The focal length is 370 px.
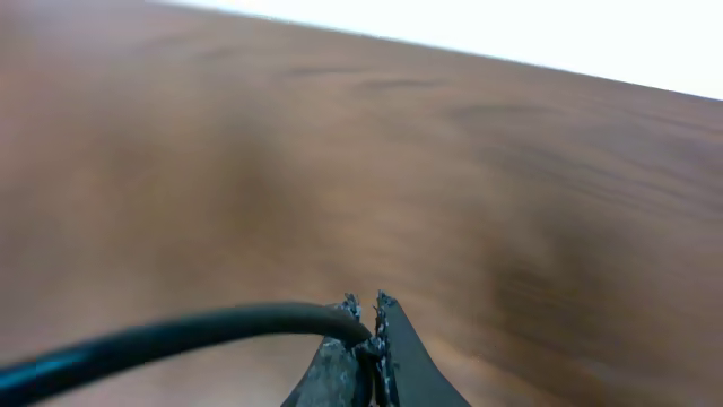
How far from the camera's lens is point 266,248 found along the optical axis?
319 mm

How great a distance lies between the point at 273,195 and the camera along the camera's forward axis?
34.6 centimetres

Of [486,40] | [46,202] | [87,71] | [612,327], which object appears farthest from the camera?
[87,71]

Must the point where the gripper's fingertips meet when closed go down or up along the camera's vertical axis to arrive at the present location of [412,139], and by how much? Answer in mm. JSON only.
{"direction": "up", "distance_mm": 98}

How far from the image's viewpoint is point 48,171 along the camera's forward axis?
37.6 centimetres

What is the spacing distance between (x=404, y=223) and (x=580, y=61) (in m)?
0.268

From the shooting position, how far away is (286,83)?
0.421 metres

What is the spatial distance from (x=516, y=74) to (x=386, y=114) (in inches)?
6.19

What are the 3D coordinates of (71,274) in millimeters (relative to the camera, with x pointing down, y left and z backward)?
(63, 250, -317)

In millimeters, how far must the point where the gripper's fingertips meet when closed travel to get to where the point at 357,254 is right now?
216

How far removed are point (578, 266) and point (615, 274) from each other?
0.090ft

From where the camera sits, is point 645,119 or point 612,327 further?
point 645,119

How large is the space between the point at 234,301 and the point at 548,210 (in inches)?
10.99

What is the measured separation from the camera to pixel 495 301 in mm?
285

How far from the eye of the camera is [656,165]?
0.339m

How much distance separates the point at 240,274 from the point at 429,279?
158 millimetres

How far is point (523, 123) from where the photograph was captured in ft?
1.221

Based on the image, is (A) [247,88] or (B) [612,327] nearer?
(B) [612,327]

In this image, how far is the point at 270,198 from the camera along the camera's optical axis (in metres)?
0.344

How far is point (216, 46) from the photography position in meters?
0.460

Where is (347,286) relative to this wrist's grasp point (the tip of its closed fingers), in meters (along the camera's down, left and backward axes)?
(0.034, 0.009, -0.203)

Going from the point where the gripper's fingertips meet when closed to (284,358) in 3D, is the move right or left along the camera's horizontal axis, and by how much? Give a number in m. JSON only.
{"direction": "left", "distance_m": 0.055}

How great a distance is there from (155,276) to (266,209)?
108 mm

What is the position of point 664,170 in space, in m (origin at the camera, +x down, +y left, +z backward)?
(-0.029, -0.284, -0.336)

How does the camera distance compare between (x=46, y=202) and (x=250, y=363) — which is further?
(x=46, y=202)

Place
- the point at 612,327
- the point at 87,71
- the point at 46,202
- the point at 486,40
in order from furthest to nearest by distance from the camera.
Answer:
the point at 87,71 → the point at 486,40 → the point at 46,202 → the point at 612,327

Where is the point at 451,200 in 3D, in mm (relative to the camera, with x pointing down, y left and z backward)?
(-1, -84, -332)
